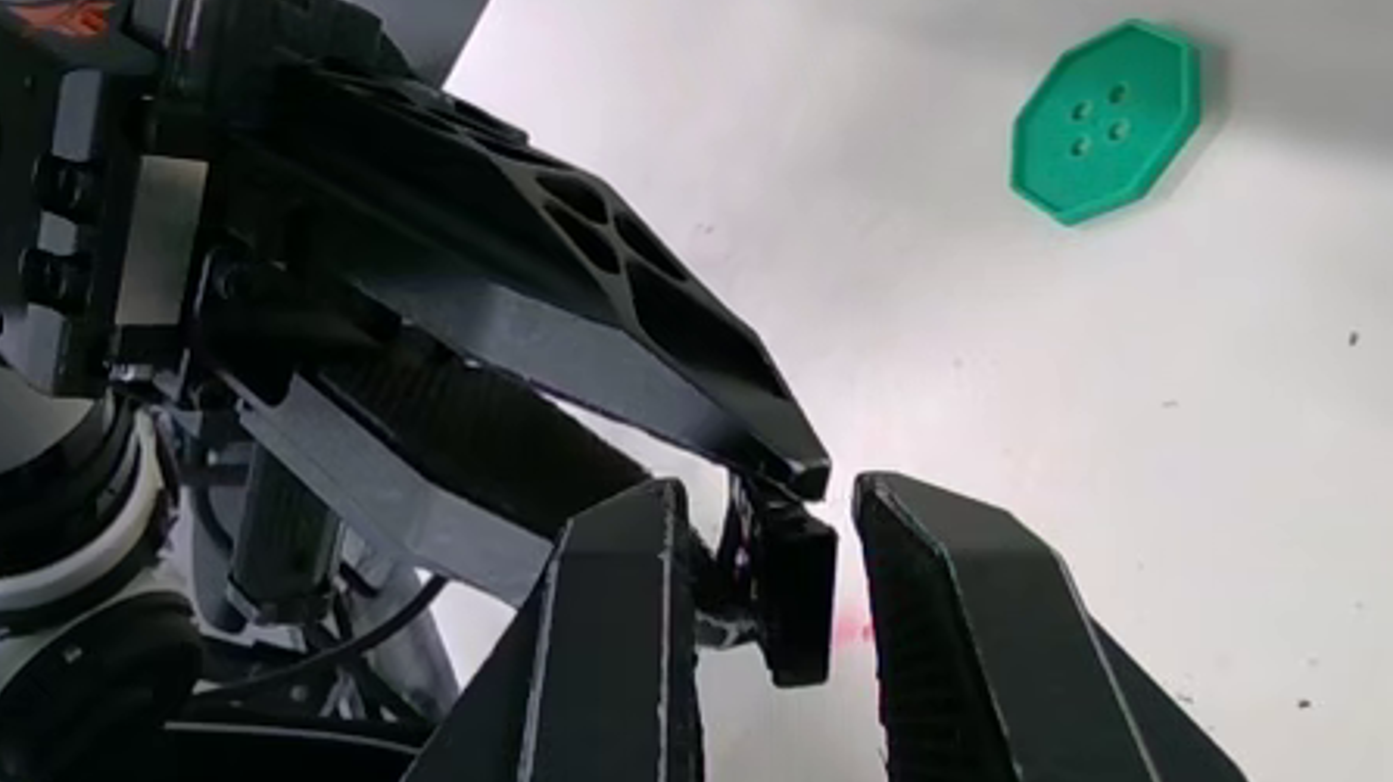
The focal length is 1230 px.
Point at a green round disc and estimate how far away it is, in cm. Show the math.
Location: (1110, 123)
Opposite edges: (1044, 211), (1173, 31)
Size in pixels = √((1173 - 1044)² + (211 - 31)²) = 221 px
True size ≈ 4.5 cm
Distance = focal length · true size / size in pixels = 1230 · 4.5 / 221 = 25.0 cm
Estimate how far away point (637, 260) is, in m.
0.117
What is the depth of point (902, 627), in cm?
8.5
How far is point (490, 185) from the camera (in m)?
0.119
